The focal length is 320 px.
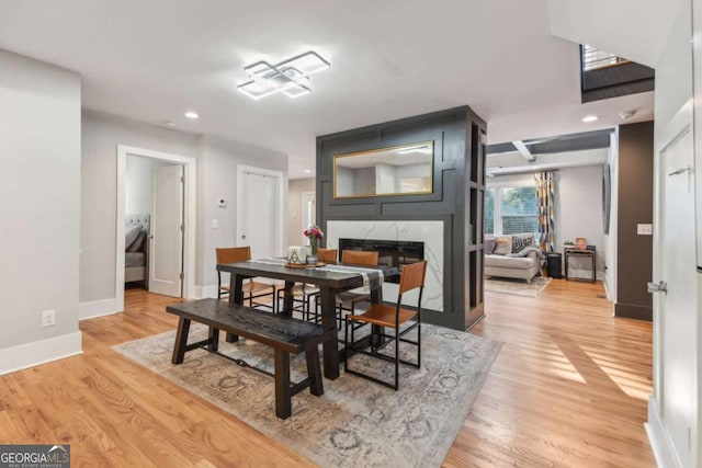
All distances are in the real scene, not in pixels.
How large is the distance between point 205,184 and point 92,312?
7.01ft

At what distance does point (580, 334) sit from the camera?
3.38 meters

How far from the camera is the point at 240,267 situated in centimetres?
277

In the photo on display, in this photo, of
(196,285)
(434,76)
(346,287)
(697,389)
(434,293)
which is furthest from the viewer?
(196,285)

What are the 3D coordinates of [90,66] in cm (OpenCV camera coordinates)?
(-218, -140, 264)

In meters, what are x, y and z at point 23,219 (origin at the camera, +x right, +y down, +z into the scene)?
(-2.55, -0.11, 2.46)

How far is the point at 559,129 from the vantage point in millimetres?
4246

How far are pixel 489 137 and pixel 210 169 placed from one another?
4.22 m

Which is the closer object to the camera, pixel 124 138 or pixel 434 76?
pixel 434 76

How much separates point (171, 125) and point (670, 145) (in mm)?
4946

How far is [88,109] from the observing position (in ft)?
12.0

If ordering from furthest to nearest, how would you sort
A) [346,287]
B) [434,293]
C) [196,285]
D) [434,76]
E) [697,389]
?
[196,285], [434,293], [434,76], [346,287], [697,389]

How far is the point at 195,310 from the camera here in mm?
2488

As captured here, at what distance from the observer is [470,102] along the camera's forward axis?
3.33 meters

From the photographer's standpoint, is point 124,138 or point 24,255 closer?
point 24,255

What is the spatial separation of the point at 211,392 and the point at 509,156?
6.89 metres

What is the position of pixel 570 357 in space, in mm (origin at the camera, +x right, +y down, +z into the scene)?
(1938, 1092, 2783)

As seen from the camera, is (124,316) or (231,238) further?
(231,238)

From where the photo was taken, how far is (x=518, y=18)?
6.44ft

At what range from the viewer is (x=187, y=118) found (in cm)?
400

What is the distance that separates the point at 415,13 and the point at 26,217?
3.23 meters

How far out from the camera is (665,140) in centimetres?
159

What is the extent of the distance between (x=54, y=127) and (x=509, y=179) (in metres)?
8.46
